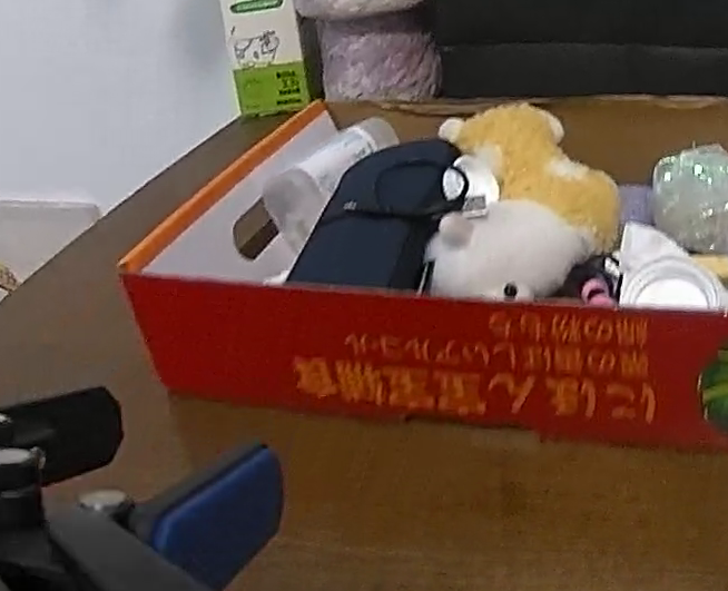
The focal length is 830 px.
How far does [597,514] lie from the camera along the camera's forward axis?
0.290m

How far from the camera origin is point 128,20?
36.31 inches

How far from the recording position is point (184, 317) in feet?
1.219

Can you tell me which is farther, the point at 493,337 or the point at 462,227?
the point at 462,227

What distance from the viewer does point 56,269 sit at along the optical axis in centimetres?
57.2

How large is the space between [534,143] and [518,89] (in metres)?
0.247

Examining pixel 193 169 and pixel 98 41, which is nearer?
pixel 193 169

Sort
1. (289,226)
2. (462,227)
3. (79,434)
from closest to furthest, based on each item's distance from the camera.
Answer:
1. (79,434)
2. (462,227)
3. (289,226)

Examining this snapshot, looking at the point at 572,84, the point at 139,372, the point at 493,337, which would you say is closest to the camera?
the point at 493,337

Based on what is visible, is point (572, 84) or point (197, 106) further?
point (197, 106)

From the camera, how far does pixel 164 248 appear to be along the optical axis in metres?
0.399

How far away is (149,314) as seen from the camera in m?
0.382

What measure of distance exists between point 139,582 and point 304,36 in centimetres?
72.2

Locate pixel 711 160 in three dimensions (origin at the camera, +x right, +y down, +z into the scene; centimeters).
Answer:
(17.5, -6.9, 38.9)

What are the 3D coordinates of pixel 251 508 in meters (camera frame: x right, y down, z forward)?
(-0.018, 0.033, 0.126)

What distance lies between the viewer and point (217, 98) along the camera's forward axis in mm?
923

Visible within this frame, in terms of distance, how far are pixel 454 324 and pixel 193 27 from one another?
693 millimetres

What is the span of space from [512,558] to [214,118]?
75.7cm

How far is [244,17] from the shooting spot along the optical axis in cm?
73.5

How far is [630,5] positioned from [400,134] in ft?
0.692

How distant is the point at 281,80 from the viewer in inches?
30.00

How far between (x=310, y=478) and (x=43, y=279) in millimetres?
311

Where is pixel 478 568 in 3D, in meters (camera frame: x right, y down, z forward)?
(0.038, 0.097, 0.282)
